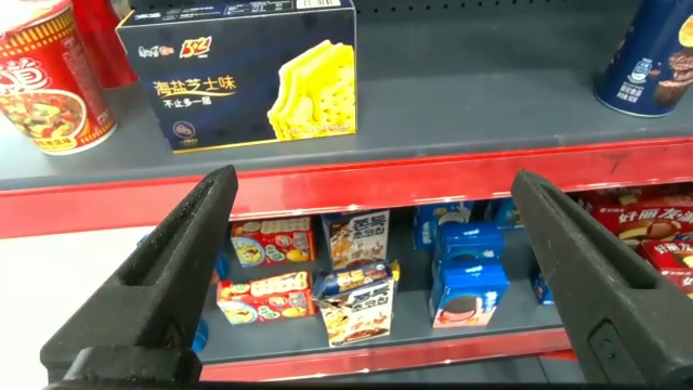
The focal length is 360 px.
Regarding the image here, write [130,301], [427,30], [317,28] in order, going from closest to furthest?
[130,301] → [317,28] → [427,30]

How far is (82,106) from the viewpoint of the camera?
0.946ft

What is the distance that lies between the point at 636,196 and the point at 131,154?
793mm

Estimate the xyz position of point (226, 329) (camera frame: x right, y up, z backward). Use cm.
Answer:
(-20.9, -22.6, -60.7)

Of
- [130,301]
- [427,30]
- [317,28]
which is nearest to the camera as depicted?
[130,301]

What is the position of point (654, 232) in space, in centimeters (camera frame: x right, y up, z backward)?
(59.2, -6.3, -67.3)

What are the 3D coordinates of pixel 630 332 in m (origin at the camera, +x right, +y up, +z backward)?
(0.058, -0.027, -0.071)

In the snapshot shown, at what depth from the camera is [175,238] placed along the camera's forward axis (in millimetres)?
92

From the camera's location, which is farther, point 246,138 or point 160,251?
point 246,138

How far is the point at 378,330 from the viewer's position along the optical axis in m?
0.58

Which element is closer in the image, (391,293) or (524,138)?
(524,138)

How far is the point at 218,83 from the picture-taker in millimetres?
260

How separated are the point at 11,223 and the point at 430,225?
1.916ft

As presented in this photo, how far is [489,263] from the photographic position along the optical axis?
539mm

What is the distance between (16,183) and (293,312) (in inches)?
16.55

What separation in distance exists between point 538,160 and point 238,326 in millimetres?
534

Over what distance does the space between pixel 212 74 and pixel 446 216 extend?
0.50 metres

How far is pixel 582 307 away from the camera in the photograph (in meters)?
0.09

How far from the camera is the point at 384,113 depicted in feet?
1.08

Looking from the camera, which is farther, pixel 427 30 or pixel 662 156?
pixel 427 30

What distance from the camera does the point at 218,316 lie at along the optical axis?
2.038ft

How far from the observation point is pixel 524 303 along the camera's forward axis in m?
0.63

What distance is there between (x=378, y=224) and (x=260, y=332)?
0.28 meters
